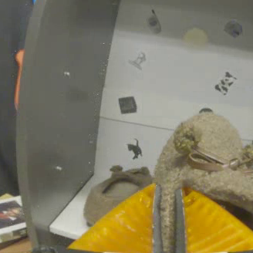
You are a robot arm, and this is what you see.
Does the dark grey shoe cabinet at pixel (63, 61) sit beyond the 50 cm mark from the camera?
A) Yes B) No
B
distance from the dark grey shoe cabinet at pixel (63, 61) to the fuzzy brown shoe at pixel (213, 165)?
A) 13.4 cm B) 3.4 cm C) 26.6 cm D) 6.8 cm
C
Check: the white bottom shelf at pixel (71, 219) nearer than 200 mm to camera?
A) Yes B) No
B
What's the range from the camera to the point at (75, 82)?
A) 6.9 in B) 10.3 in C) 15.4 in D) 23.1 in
C
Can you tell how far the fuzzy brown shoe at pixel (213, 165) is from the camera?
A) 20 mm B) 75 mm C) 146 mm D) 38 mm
C
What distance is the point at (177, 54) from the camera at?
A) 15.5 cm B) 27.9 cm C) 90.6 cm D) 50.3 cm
D
